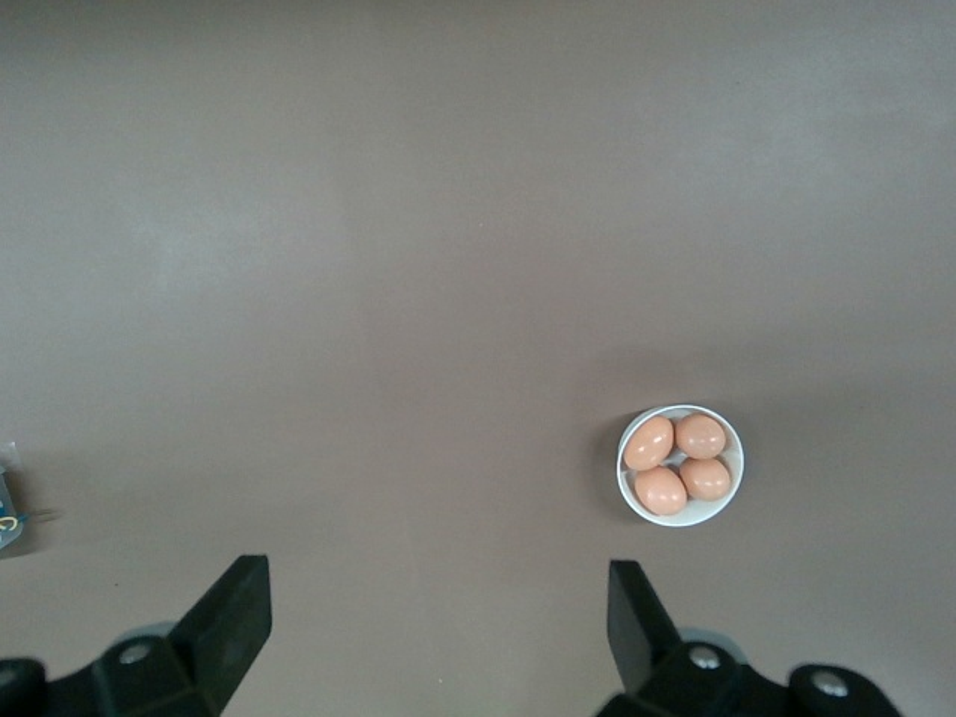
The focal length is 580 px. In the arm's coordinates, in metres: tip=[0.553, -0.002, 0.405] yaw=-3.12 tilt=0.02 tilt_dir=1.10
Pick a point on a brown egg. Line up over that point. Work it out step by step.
Brown egg: pixel (702, 439)
Where the gripper would land: (470, 365)
Error right in the picture ≈ 0.213 m
Error up in the picture ≈ -0.065 m
Picture right, in the arm's axes = (cos(yaw), sin(yaw)) = (cos(-3.12), sin(-3.12)) = (-1.000, -0.022)
Picture up, in the arm's axes = (-sin(yaw), cos(yaw)) = (0.022, -1.000)
Move = error right · picture right + error up · picture up = 0.213 · (-1.000, -0.022) + (-0.065) · (0.022, -1.000) = (-0.214, 0.060) m
Goal = tip + move = (0.553, -0.002) + (-0.214, 0.060) = (0.339, 0.058) m
Distance to move = √((-0.214)² + 0.060²) = 0.222 m
Lined up to begin with (within 0.02 m)? 0.222 ≥ 0.02, so no
